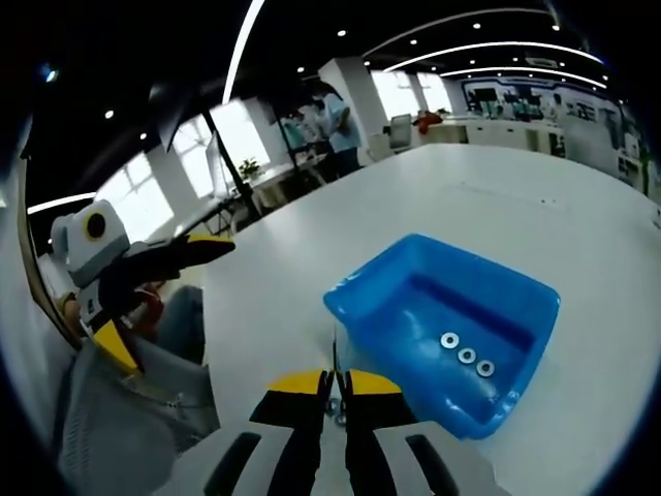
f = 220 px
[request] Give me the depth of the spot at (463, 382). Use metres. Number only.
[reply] 0.125
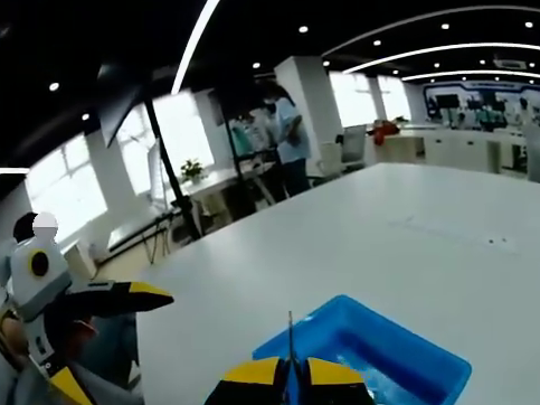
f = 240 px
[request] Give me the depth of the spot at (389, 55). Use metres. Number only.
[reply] 3.929
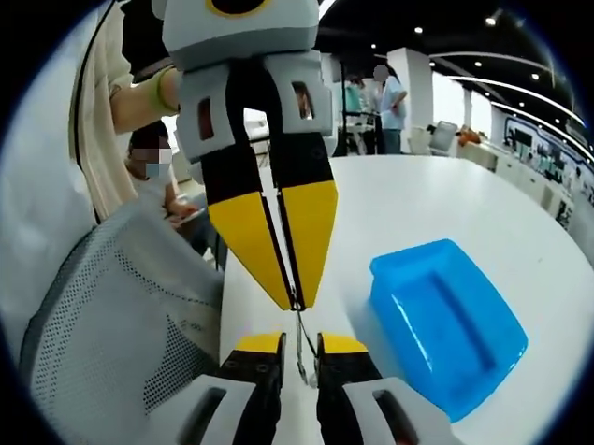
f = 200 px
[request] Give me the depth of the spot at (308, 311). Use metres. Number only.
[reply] 0.194
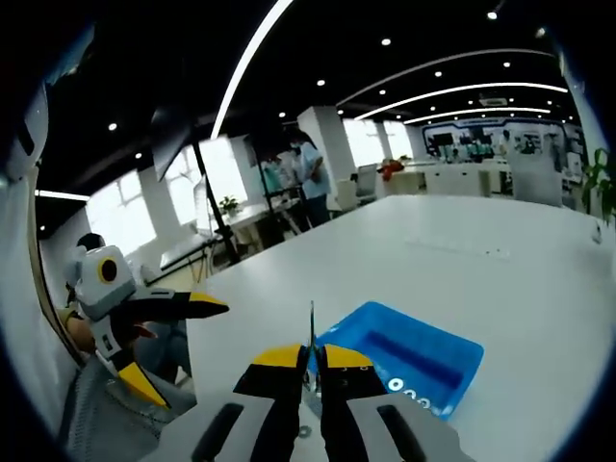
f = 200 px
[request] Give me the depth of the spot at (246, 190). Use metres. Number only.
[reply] 4.225
